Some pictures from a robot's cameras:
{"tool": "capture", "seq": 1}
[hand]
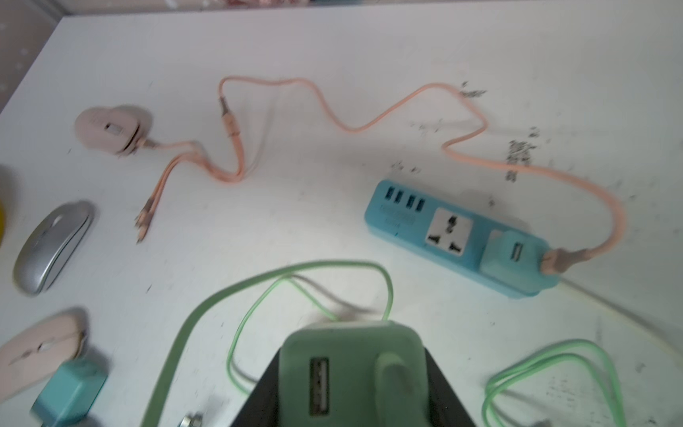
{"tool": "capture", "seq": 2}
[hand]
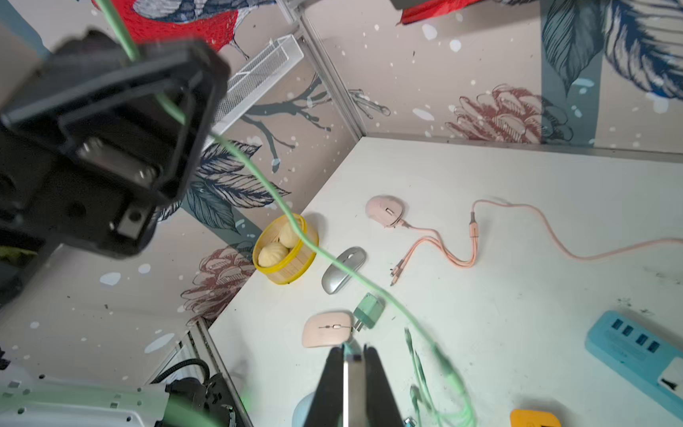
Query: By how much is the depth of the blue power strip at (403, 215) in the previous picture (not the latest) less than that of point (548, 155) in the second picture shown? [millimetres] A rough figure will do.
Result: 254 millimeters
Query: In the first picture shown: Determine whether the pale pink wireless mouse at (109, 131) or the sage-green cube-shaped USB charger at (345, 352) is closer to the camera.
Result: the sage-green cube-shaped USB charger
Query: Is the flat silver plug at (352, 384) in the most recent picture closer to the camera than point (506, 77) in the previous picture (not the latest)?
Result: yes
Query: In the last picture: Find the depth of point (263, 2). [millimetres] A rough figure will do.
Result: 678 millimeters
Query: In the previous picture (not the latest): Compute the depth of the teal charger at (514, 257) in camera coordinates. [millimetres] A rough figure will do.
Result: 180 millimeters
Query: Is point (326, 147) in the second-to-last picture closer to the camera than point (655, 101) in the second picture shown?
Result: yes
